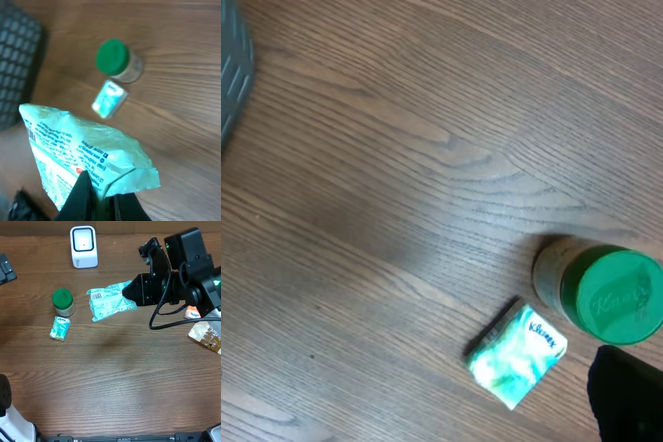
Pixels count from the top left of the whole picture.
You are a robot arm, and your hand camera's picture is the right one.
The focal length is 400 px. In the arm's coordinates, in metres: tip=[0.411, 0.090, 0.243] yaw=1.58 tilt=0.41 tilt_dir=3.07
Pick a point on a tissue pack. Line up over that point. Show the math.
Tissue pack: at (519, 358)
Where the gripper would land: (386, 247)
Gap right in the picture ≈ 0.108 m
Gap up in the picture ≈ -0.086 m
Picture right, in the arm's axes = (cos(yaw), sin(yaw)) = (cos(1.58), sin(1.58)) = (-0.009, 1.000)
Picture up, in the arm's axes = (-sin(yaw), cos(yaw)) = (-1.000, -0.009)
Move = gap right * picture right + gap up * picture up = 0.108 * (-0.009, 1.000) + (-0.086) * (-1.000, -0.009) = (0.085, 0.109) m
Goal = tip + move = (0.411, 0.090) + (0.085, 0.109) = (0.496, 0.199) m
Length of the move = sqrt(0.085^2 + 0.109^2) = 0.138 m
Already lined up (within 0.02 m)? 0.138 >= 0.02, so no
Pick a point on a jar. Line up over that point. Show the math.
Jar: at (603, 295)
Where the gripper would land: (386, 247)
Gap right in the picture ≈ 0.143 m
Gap up in the picture ≈ -0.021 m
Picture right, in the arm's axes = (cos(yaw), sin(yaw)) = (cos(1.58), sin(1.58)) = (-0.009, 1.000)
Picture up, in the arm's axes = (-sin(yaw), cos(yaw)) = (-1.000, -0.009)
Move = gap right * picture right + gap up * picture up = 0.143 * (-0.009, 1.000) + (-0.021) * (-1.000, -0.009) = (0.020, 0.143) m
Goal = tip + move = (0.411, 0.090) + (0.020, 0.143) = (0.431, 0.233) m
Length of the move = sqrt(0.020^2 + 0.143^2) = 0.144 m
Already lined up (within 0.02 m)? 0.144 >= 0.02, so no
